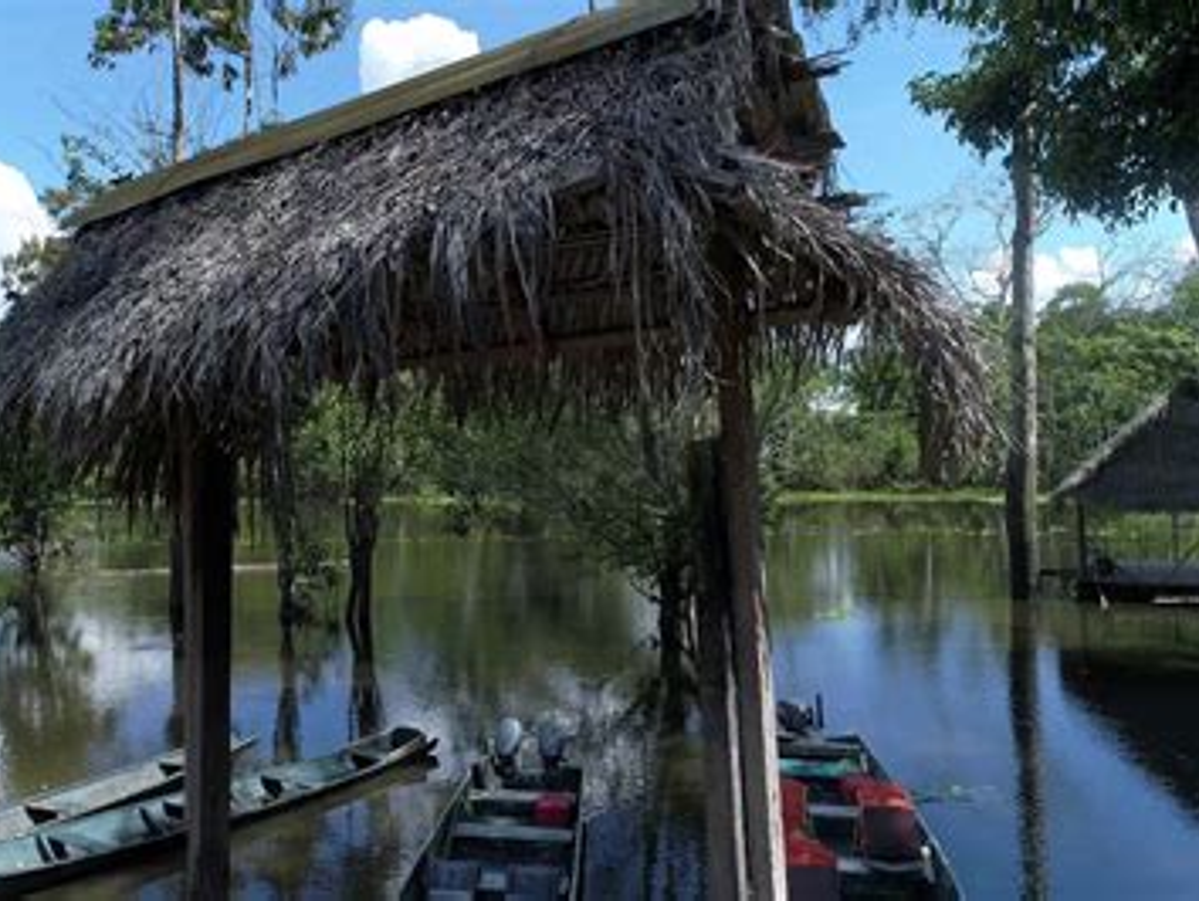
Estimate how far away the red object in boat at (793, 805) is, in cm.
696.7
